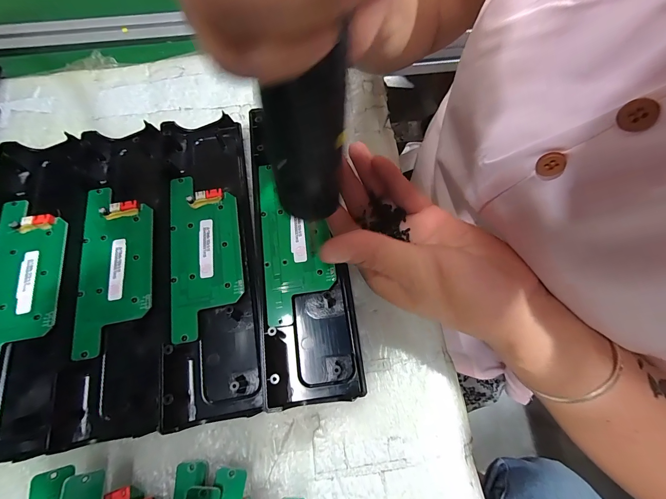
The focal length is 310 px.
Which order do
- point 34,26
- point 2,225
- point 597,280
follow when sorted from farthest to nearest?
point 34,26
point 2,225
point 597,280

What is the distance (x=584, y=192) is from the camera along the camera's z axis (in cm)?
13.3

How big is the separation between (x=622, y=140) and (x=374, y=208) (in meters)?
0.121

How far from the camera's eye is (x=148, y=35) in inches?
13.86

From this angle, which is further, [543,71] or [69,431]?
[69,431]

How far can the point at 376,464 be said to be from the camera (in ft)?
0.666

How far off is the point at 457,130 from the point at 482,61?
42 millimetres

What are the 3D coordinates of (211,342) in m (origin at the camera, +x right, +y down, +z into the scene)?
(-0.089, 0.069, 0.228)

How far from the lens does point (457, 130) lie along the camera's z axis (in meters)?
0.191

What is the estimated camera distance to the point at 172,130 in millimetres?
278

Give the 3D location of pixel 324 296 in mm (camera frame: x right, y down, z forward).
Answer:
(-7, 37, 238)

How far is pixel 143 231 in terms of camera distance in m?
0.249

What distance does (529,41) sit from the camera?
136mm

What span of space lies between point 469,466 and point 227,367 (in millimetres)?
177

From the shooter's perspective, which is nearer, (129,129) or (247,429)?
(247,429)

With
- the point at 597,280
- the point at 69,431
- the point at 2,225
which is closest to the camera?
the point at 597,280

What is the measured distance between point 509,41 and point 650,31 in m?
0.048

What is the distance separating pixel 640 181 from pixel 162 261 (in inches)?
11.18

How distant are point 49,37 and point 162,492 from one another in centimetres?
47.3

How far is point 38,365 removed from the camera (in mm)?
215

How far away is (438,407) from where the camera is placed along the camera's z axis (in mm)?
214

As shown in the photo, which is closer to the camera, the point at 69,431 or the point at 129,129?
the point at 69,431

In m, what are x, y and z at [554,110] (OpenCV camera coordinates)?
(0.099, -0.062, 0.137)
